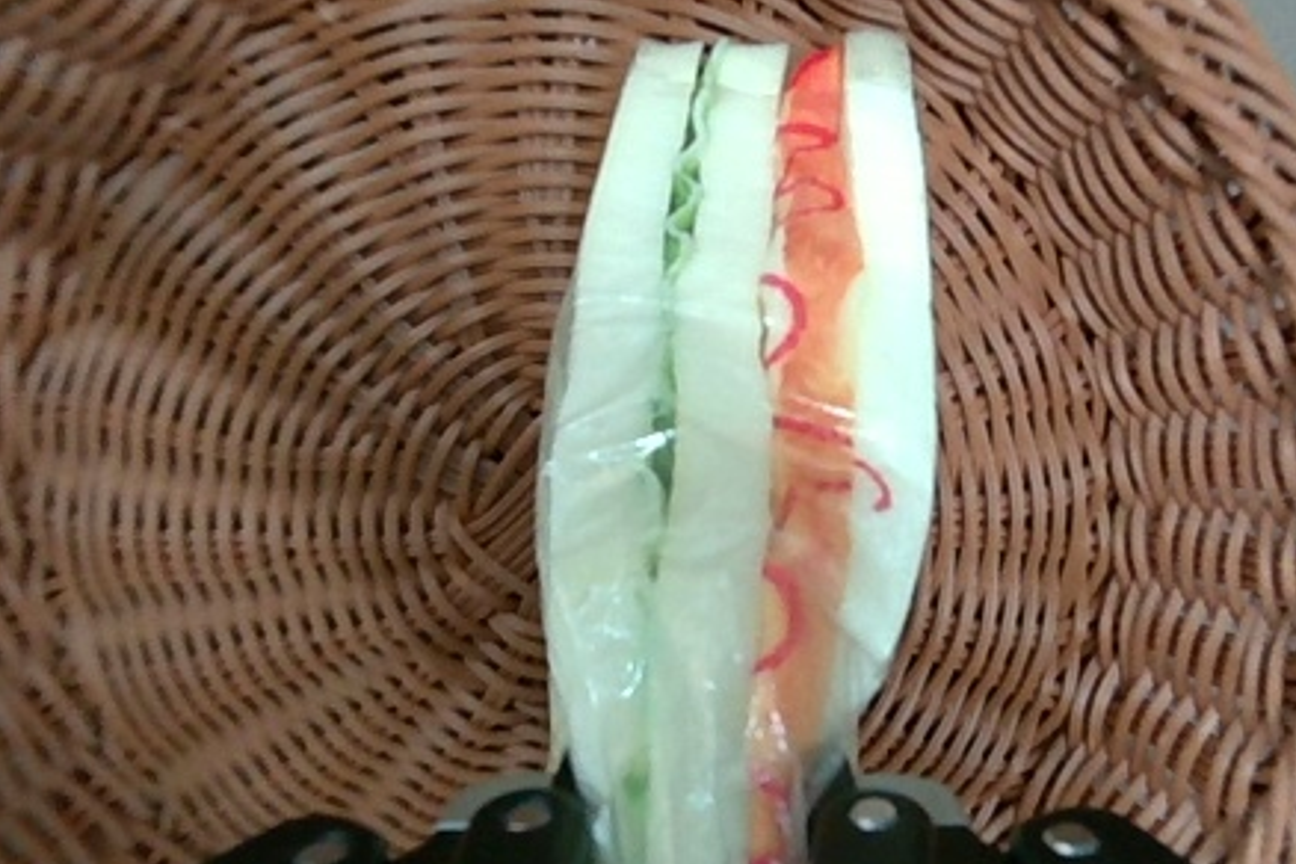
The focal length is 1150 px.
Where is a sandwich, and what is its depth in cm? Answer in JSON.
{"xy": [741, 525], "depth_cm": 14.4}
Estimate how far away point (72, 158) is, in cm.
21.5
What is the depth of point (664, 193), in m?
0.162
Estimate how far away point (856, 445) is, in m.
0.150
